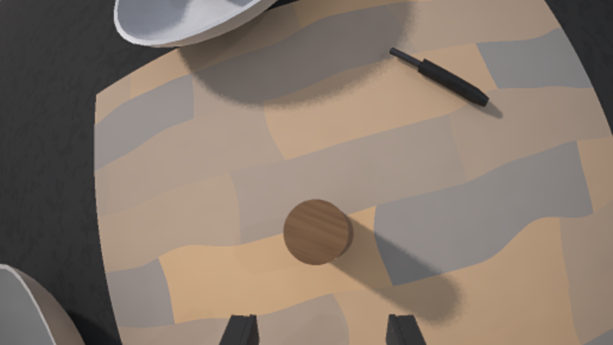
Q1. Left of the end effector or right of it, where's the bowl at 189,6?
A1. I'd say left.

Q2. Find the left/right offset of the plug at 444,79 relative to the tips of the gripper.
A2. It's 0.061 metres to the right.

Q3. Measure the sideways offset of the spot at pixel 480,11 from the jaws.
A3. 0.095 metres to the right, roughly.

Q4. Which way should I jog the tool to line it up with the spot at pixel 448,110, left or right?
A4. Right!

